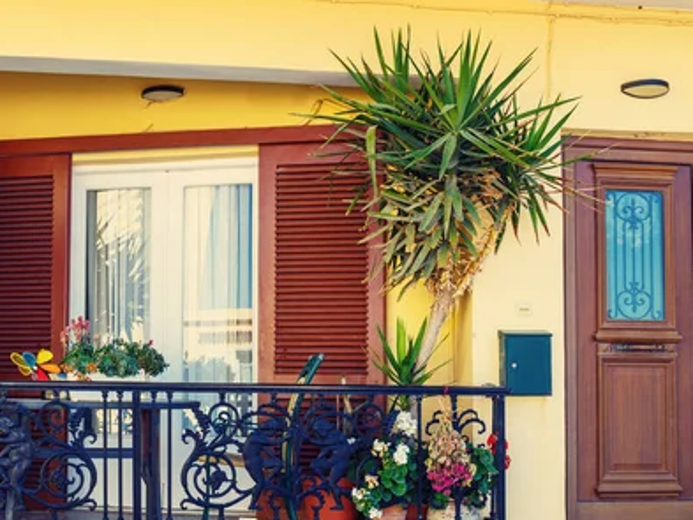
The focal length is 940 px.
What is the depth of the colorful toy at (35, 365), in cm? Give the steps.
Opposite edges: (10, 354), (61, 373)
Real span ≈ 31.8 cm
Apparent span = √((61 − 10)² + (373 − 354)²) = 54 px
Distance from the camera = focal length × real span / apparent span = 940 × 31.8 / 54 = 553.6 cm
